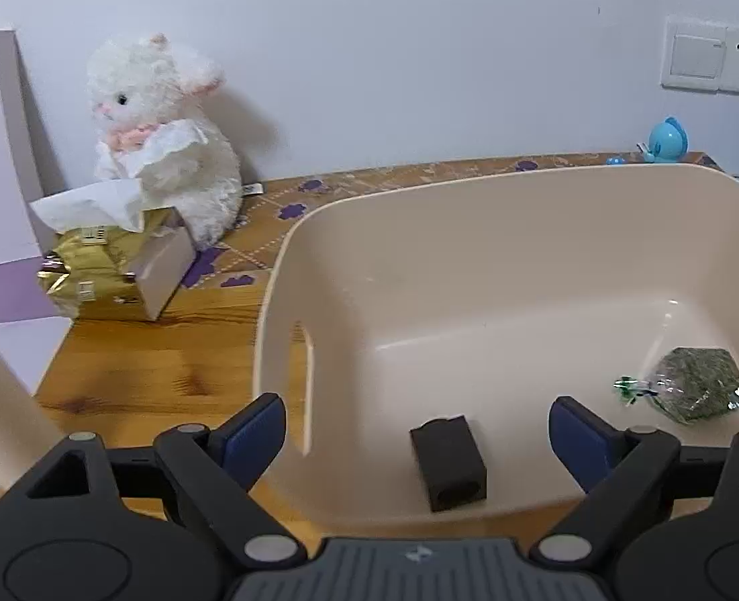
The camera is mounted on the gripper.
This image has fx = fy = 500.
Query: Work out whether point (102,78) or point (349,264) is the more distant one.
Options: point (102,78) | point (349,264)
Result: point (102,78)
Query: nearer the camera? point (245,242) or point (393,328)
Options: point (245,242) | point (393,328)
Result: point (393,328)
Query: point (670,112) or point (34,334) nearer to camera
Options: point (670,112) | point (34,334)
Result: point (670,112)
